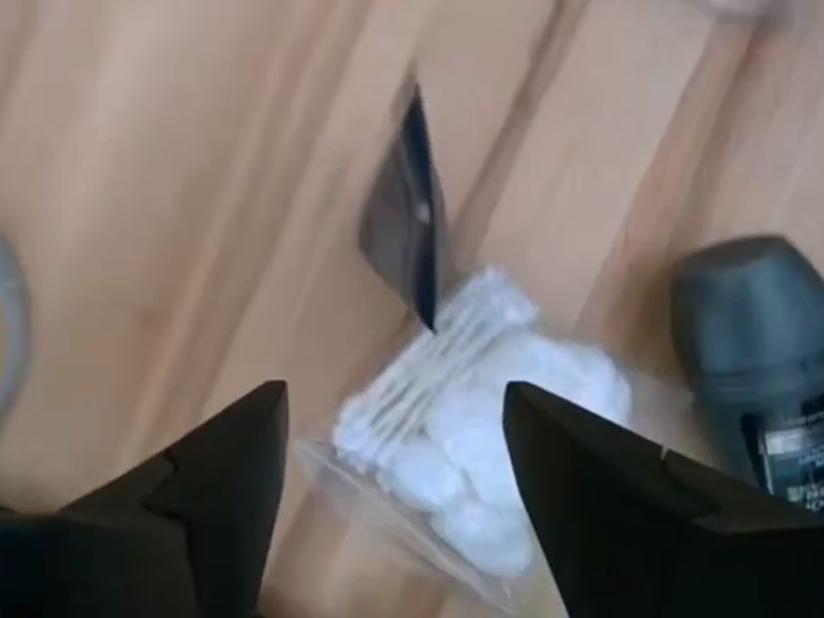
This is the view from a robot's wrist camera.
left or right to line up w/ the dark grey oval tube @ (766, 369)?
For the dark grey oval tube @ (766, 369), it's right.
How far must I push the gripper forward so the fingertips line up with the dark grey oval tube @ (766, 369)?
About 5.2 cm.
